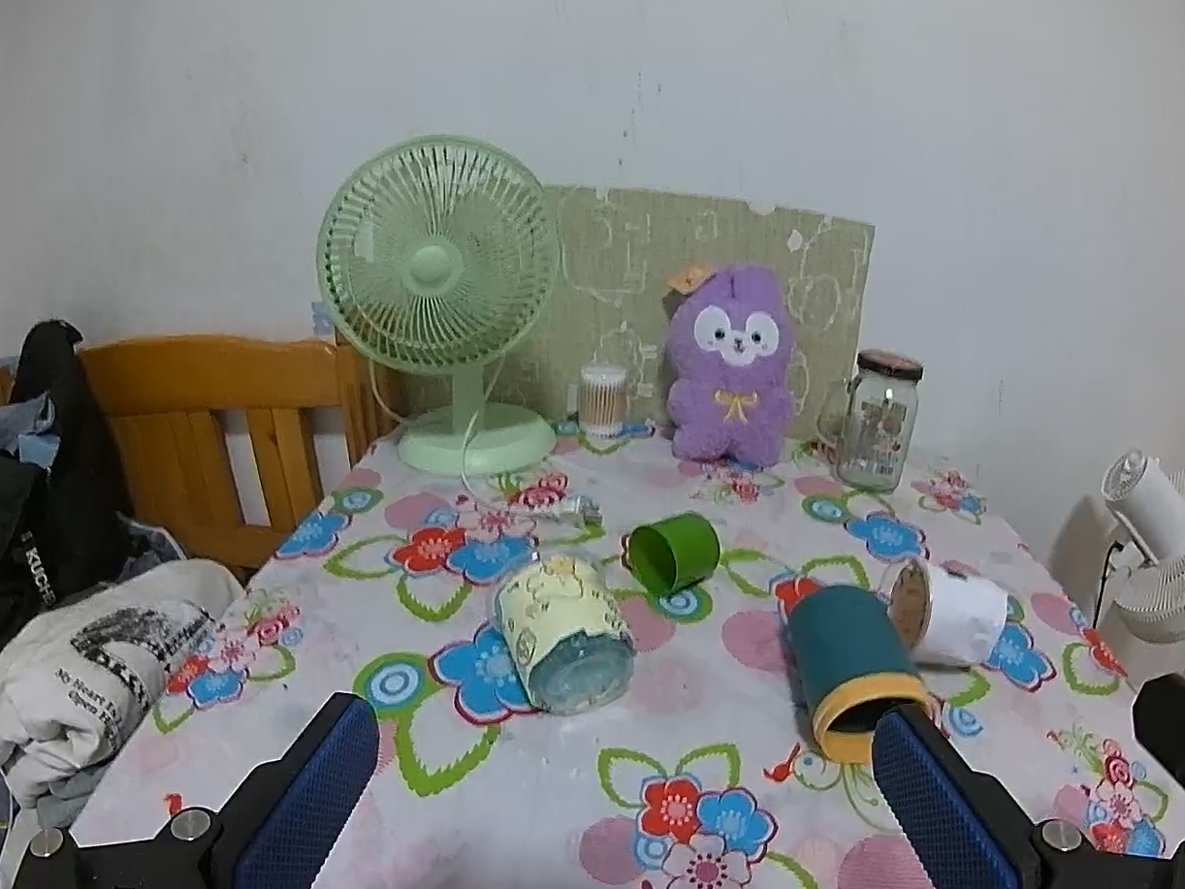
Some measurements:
Q1. Splitting the image with a vertical line between the green fan at (440, 247) and the jar at (882, 396), is the jar at (882, 396) in the left or right part?
A1. right

Q2. Which direction, right or left, is a sideways-moving arm going if it passes over the green cup at (672, 554) before the green fan at (440, 247)?
A2. left

Q3. If the photo were flipped upside down, which of the green fan at (440, 247) or the green cup at (672, 554) would end up nearer the top edge?
A3. the green cup

Q4. For a loop over y counting down from height-1 in top-left-origin pixel coordinates, which is reached first, the green cup at (672, 554) or the purple plush at (731, 334)?
A4. the green cup

Q5. In a depth visualization where nearer surfaces are drawn brighter, which would appear brighter, the purple plush at (731, 334) or the green cup at (672, 554)?
A5. the green cup

Q6. Sharing only one half of the picture, left or right, which half would mostly leave out the jar at (882, 396)?
A6. left

